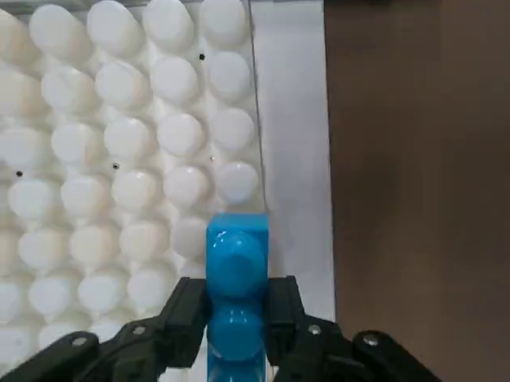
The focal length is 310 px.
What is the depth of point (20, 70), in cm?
17.6
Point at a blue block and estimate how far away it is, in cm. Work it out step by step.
Position in the image: (237, 267)
Endpoints: (209, 297), (263, 298)
Span in the image = √((263 − 209)² + (298 − 297)²) = 54 px
Real span ≈ 2.3 cm
Distance = focal length × real span ÷ span in the image = 310 × 2.3 ÷ 54 = 13.2 cm
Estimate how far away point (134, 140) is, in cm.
18.1
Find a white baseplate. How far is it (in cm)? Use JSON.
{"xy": [104, 152], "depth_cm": 19.0}
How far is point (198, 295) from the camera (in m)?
0.12
